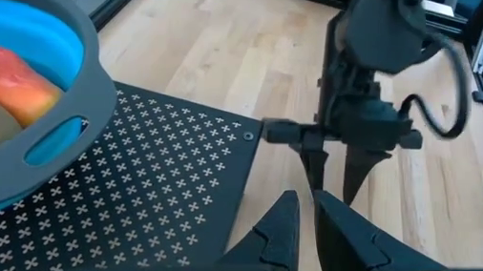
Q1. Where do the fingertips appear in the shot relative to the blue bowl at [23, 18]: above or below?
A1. In the shot, the fingertips are below the blue bowl at [23, 18].

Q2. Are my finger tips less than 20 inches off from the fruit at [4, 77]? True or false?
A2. True

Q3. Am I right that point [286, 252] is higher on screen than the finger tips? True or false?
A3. False.

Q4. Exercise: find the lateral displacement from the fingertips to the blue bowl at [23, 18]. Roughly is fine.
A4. My estimate is 8 inches left.

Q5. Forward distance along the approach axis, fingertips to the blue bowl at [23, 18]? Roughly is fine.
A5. Something like 6 inches.

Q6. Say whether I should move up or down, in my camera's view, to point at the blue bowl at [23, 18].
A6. It's up.

